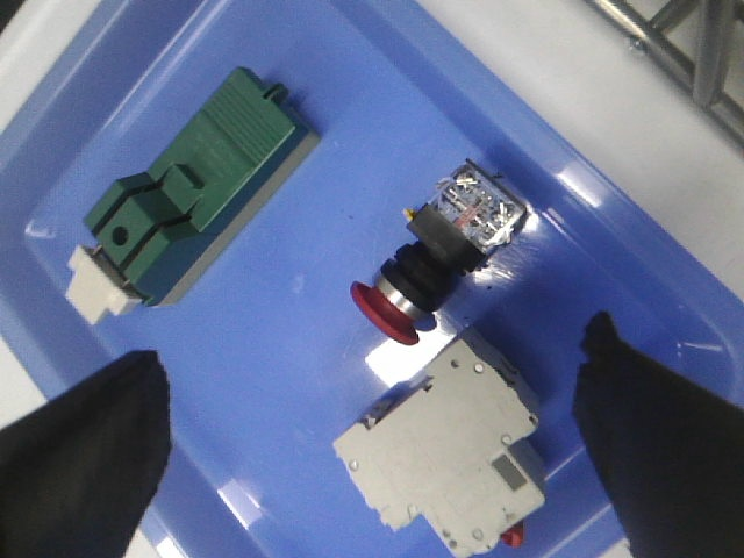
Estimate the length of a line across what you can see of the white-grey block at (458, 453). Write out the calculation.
Real span ≈ 8.1 cm
Edge pixels: (382, 522), (530, 391)
Apparent span = √((530 - 382)² + (522 - 391)²) = 198 px
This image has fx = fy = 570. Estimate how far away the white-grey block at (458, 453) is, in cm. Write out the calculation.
Distance from the camera = focal length × real span / apparent span = 570 × 8.1 / 198 = 23.3 cm
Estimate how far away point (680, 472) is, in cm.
7.8
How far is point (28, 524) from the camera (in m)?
0.066
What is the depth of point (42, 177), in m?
0.320
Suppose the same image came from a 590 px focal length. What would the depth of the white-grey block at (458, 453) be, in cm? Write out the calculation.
Distance from the camera = focal length × real span / apparent span = 590 × 8.1 / 198 = 24.1 cm
